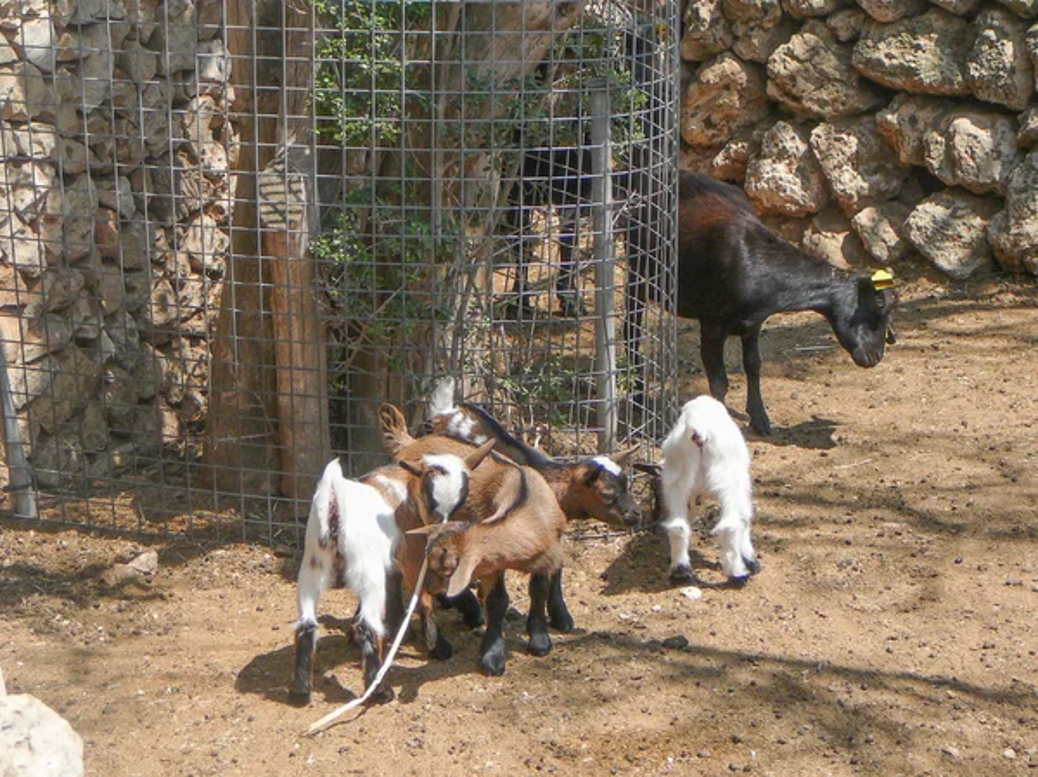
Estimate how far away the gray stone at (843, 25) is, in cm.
1071.1
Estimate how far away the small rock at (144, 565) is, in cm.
630.9
